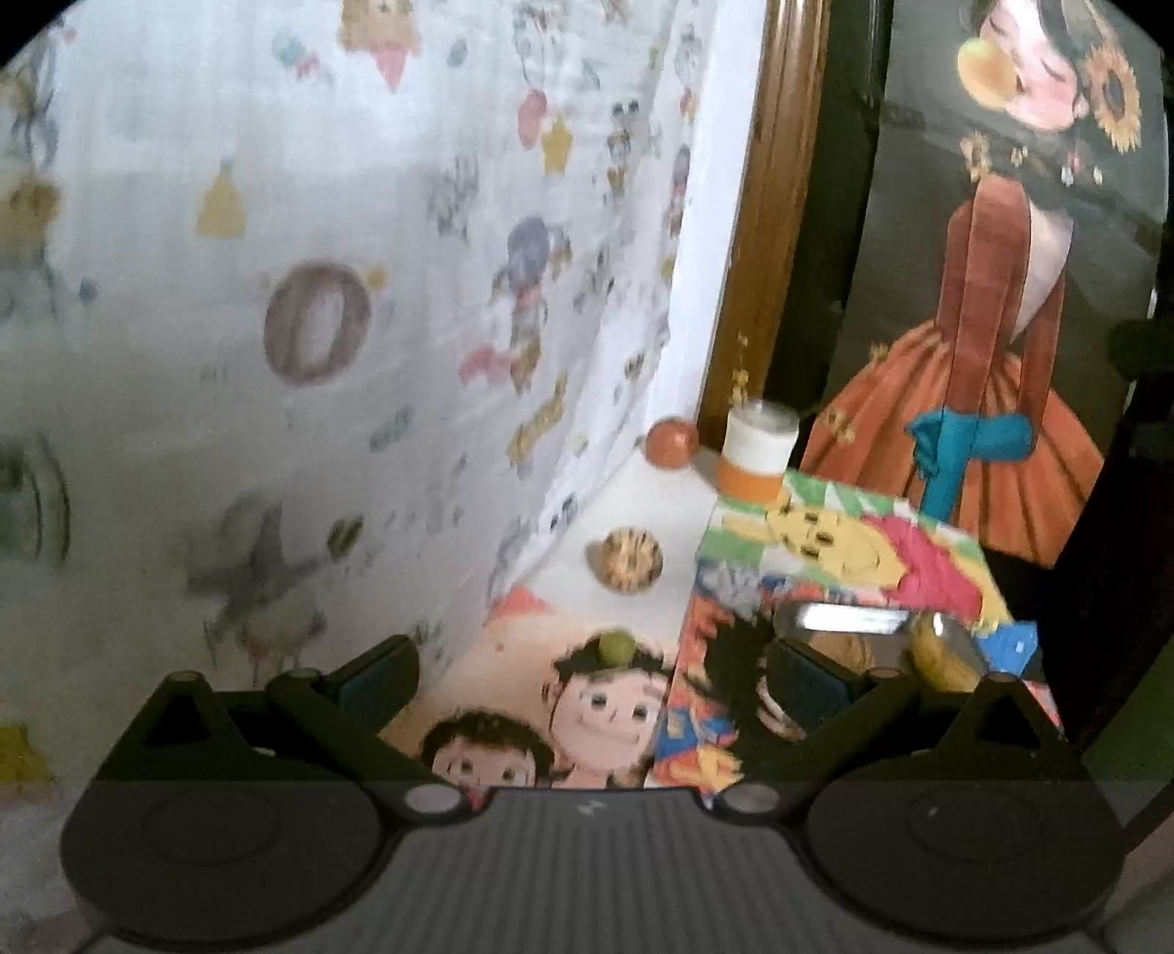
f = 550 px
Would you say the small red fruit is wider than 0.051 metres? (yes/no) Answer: Yes
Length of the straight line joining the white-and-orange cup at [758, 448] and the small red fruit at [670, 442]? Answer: About 0.112 metres
